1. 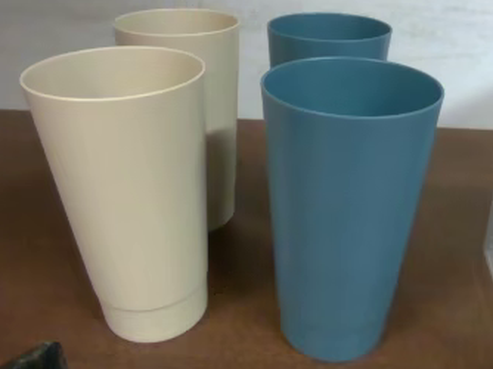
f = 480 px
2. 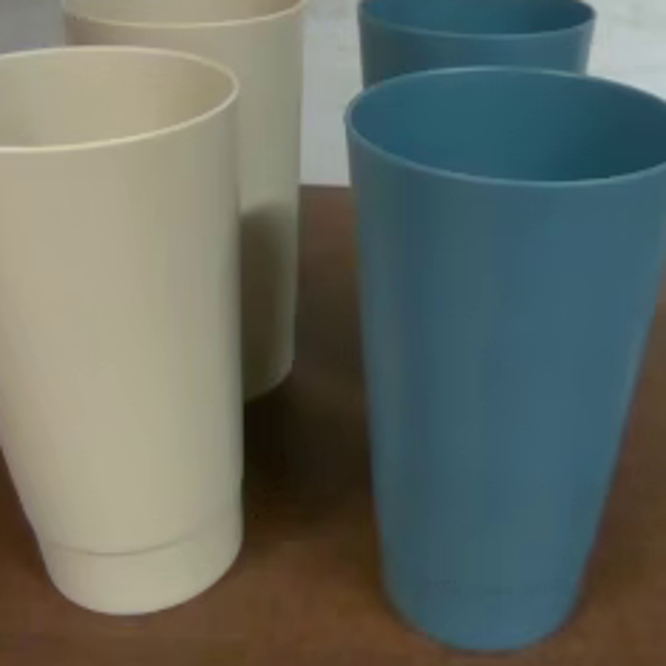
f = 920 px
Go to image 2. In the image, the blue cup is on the right.
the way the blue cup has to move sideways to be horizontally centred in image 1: left.
